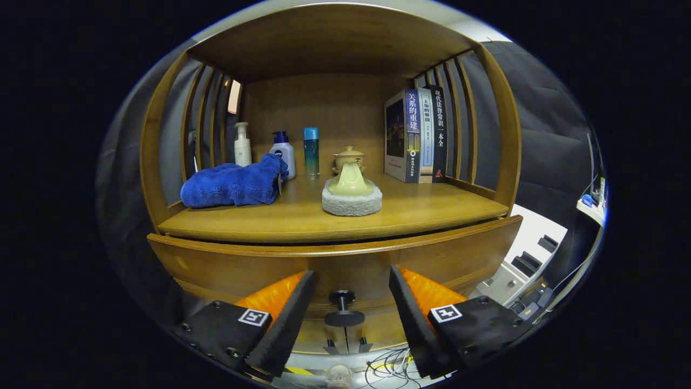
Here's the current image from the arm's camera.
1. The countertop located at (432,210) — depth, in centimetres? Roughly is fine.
21
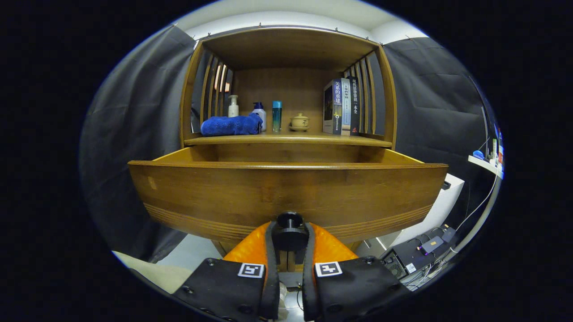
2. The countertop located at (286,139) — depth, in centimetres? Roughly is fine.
30
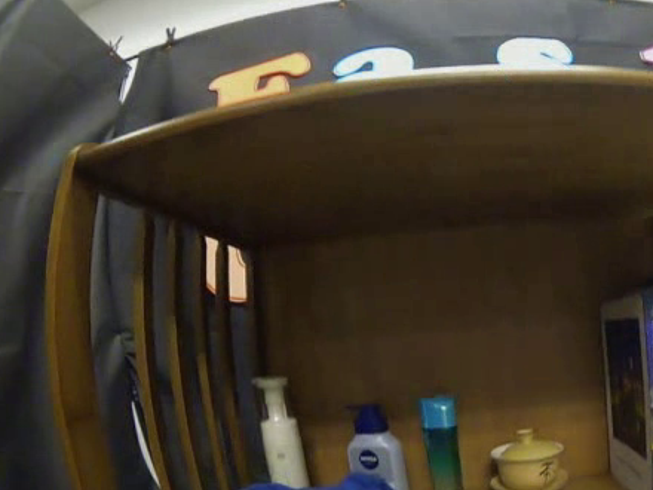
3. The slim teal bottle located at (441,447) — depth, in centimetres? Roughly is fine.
45
